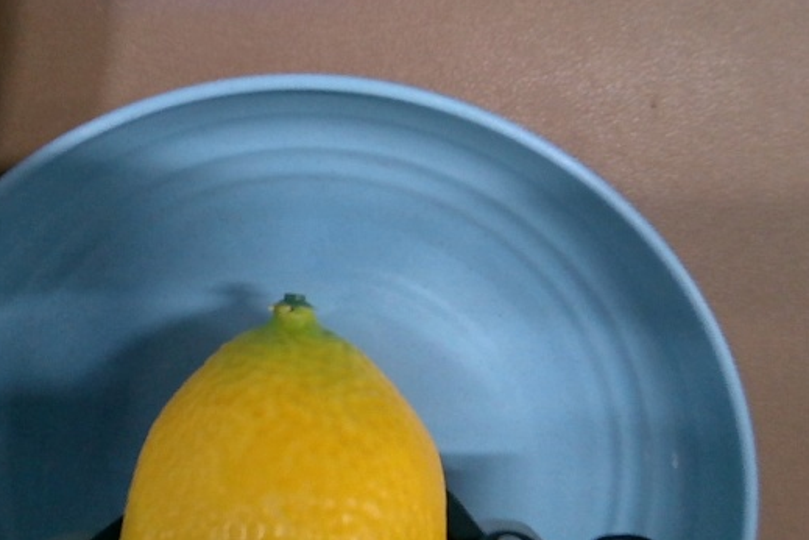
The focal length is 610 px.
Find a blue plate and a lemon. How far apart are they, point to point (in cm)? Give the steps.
Blue plate: at (547, 334), depth ≈ 14.0 cm
Lemon: at (287, 497), depth ≈ 9.0 cm
Difference in the image plane ≈ 5.9 cm
Depth difference = 14.0 − 9.0 = 5.0 cm
Total distance = √(difference in the image plane² + depth difference²) = √(5.9² + 5.0²) = 7.7 cm
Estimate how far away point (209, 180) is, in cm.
13.3
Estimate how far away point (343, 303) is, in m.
0.142
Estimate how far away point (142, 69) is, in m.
0.142
